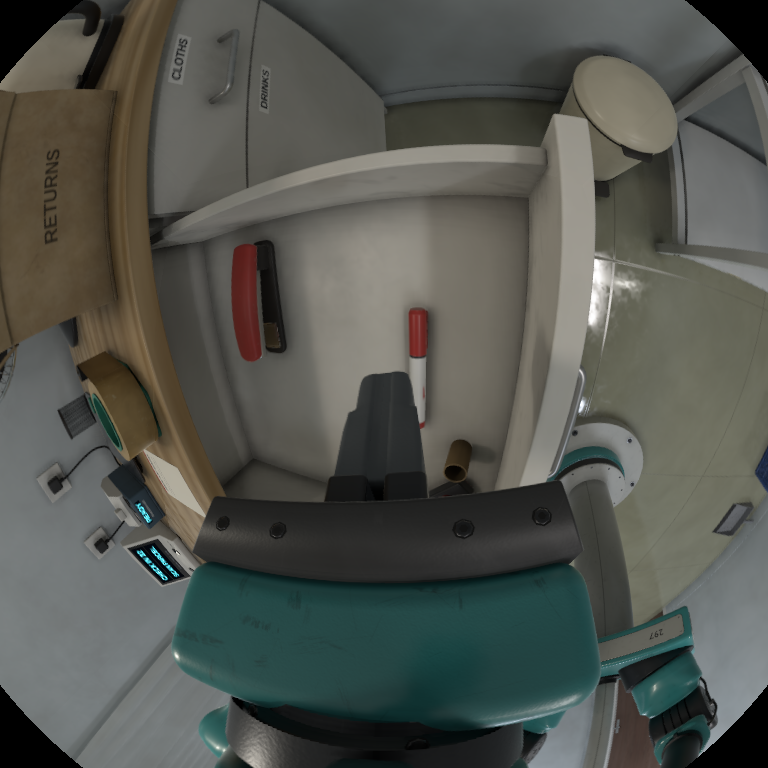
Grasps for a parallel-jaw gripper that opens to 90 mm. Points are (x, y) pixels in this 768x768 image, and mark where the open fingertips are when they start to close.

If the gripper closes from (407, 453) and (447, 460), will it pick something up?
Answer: No

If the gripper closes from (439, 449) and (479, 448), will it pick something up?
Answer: Yes

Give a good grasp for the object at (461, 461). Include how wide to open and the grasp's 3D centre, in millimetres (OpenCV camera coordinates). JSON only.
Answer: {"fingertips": [[439, 451], [479, 460]], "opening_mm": 49, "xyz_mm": [88, 84, 328]}

